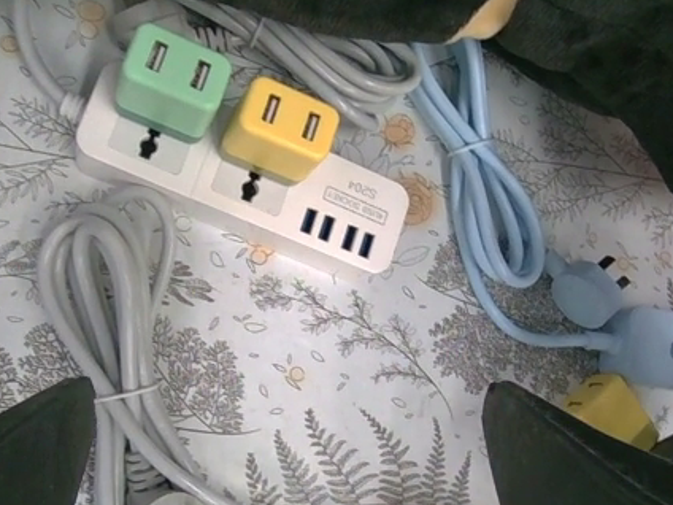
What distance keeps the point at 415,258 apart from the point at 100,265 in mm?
166

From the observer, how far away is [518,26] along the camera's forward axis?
1.084ft

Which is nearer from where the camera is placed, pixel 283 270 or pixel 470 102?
pixel 283 270

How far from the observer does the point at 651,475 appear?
0.091m

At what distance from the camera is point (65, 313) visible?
30.0cm

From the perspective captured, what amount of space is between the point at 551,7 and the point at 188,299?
214 mm

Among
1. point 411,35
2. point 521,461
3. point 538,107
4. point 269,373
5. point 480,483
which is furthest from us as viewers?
point 538,107

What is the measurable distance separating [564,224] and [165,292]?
0.782ft

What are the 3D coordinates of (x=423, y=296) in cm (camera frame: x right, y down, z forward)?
(4.7, 2.5, 37.6)

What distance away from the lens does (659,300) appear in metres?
0.434

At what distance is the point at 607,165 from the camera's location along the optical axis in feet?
1.427

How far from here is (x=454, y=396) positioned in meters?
0.374

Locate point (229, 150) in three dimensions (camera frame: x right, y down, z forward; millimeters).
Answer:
(-47, -44, 302)

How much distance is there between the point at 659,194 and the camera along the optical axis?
0.447 meters

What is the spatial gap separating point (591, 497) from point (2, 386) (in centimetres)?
27.6

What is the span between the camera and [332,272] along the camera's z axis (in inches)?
13.80

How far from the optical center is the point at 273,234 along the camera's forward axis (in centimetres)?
32.3

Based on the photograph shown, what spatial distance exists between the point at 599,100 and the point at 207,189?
8.05 inches

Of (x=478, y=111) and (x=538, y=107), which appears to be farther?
(x=538, y=107)

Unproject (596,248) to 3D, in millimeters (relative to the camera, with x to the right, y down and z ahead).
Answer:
(156, -2, 422)

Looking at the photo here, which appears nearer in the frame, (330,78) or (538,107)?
(330,78)

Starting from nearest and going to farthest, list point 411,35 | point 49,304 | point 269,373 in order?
1. point 49,304
2. point 411,35
3. point 269,373

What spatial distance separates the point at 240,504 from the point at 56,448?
19.4cm
